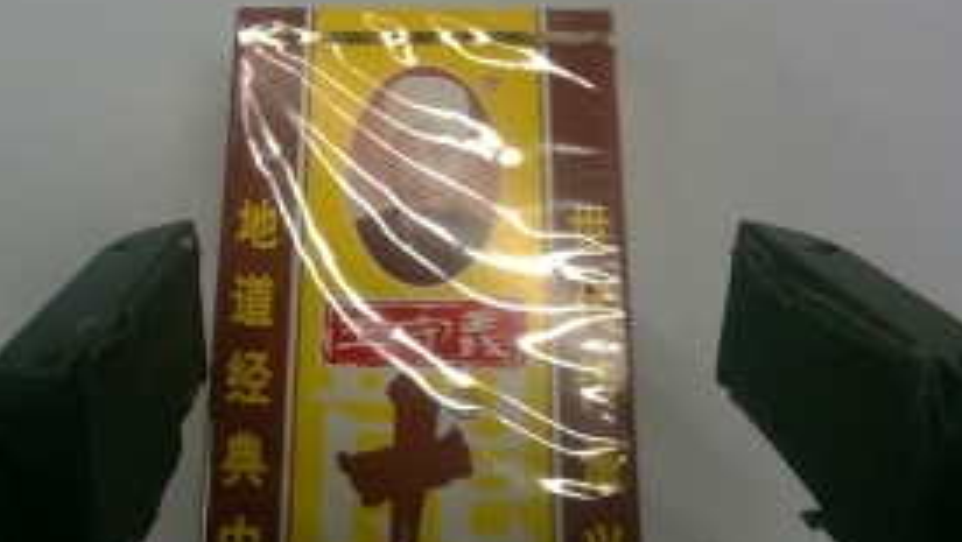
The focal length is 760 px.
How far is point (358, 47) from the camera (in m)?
0.11
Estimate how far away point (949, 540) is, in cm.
6.4
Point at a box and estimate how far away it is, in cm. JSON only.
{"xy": [421, 515], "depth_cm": 9.8}
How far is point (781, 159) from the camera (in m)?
0.14
